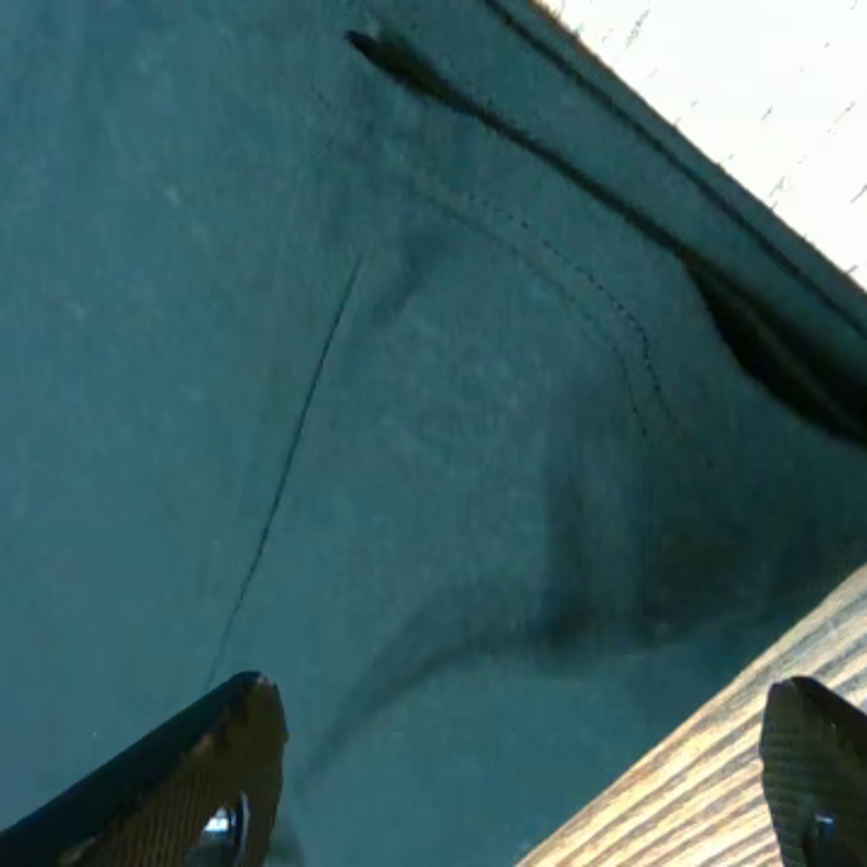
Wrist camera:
sideways move needed to align with the dark fabric seen at (326,376) in cm?

Left 4.5 cm

How far forward until the jaws are level with the dark fabric seen at (326,376) in cm?

Approx. 9.7 cm

